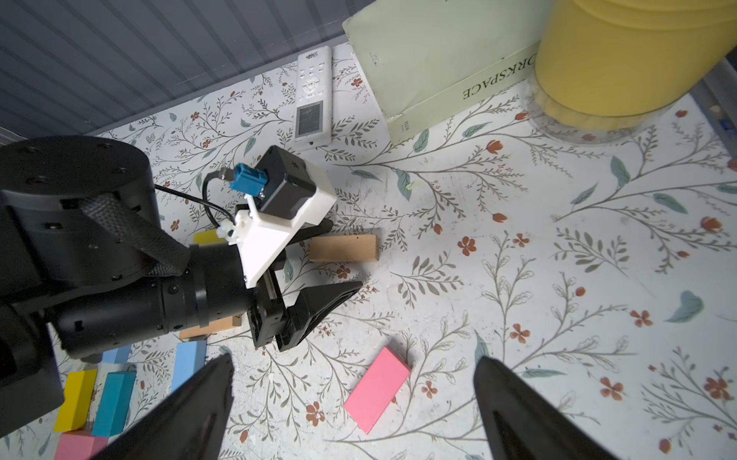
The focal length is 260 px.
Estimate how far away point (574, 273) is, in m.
0.217
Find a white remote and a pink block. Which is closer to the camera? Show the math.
White remote: pixel (312, 99), depth ~ 35.3 cm
Pink block: pixel (377, 388), depth ~ 22.3 cm
Comparison: 22.3 < 35.3
Closer to the camera: pink block
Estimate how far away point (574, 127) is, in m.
0.231
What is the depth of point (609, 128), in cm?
21.7
